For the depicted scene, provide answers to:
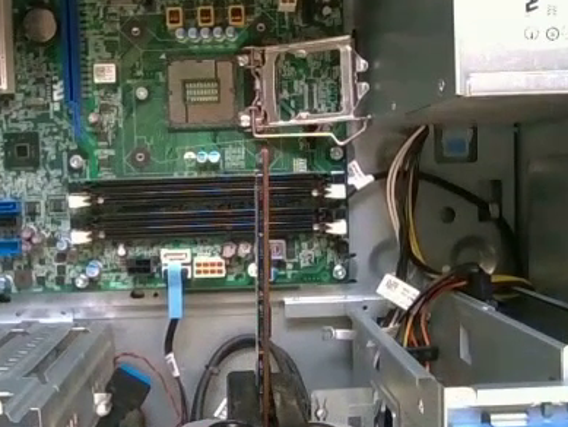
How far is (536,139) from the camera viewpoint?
0.352 m

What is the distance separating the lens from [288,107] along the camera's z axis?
34.8 centimetres

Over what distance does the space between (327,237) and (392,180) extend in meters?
0.051

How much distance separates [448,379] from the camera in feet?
1.077

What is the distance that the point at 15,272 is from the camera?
33.5cm

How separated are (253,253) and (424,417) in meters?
0.144

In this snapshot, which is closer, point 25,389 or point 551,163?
point 25,389

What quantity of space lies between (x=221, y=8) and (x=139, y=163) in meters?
0.104

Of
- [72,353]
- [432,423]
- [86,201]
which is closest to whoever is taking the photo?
[432,423]

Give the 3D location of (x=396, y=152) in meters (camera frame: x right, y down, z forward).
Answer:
(0.069, -0.038, 0.367)

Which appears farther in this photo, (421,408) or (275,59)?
(275,59)

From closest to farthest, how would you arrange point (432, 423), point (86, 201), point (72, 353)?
point (432, 423) → point (72, 353) → point (86, 201)

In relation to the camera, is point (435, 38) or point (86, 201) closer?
point (435, 38)

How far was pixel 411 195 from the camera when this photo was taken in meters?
0.360

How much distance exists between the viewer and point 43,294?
34.7 centimetres

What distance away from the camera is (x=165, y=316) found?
0.362m

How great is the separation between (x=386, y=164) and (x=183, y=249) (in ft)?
0.445

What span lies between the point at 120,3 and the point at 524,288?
285 mm

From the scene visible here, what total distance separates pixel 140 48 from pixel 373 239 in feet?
0.603

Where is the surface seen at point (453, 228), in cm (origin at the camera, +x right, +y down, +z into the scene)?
(10.5, 1.0, 37.4)

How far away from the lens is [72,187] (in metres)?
0.323

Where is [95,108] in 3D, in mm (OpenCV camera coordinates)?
(-114, -63, 337)

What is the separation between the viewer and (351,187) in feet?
1.165
